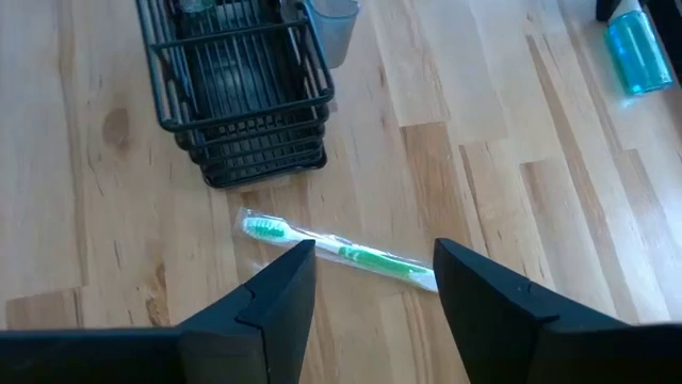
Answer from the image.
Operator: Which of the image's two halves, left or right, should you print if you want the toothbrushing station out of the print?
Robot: Right.
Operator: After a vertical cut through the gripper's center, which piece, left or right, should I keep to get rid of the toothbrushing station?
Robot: Right.
